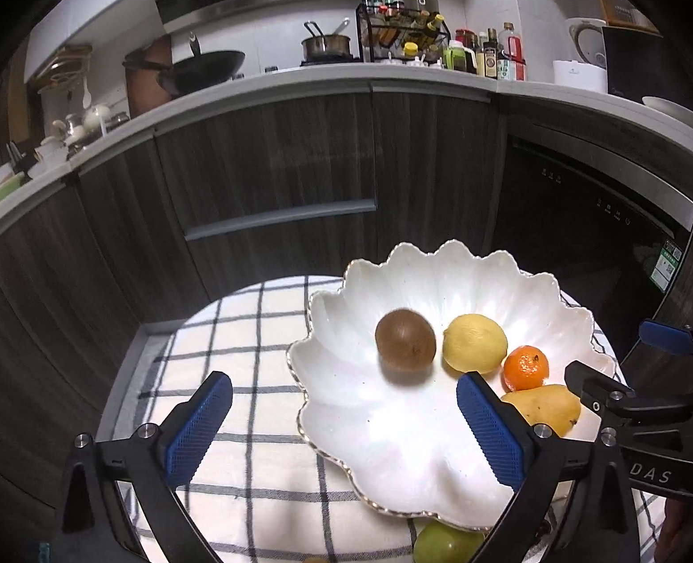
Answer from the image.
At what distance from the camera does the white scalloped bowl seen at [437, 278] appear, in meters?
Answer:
0.304 meters
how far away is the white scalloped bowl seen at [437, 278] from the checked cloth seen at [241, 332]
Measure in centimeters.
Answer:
24.0 centimeters
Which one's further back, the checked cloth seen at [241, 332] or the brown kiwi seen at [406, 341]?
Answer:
the checked cloth
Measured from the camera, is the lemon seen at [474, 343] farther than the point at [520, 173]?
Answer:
no
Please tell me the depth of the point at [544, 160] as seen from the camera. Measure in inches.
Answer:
19.5 inches
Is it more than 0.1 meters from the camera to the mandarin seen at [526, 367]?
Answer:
yes
